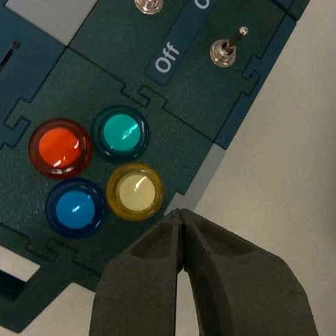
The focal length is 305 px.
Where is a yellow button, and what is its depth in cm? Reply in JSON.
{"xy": [137, 193], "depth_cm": 16.7}
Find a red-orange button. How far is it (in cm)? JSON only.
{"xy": [61, 147], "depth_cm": 15.7}
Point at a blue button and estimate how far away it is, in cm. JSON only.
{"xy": [75, 208], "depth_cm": 15.9}
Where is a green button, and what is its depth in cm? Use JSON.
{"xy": [121, 133], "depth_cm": 16.3}
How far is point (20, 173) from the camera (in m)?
0.16
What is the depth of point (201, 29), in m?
0.18
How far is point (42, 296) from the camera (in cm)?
16.4
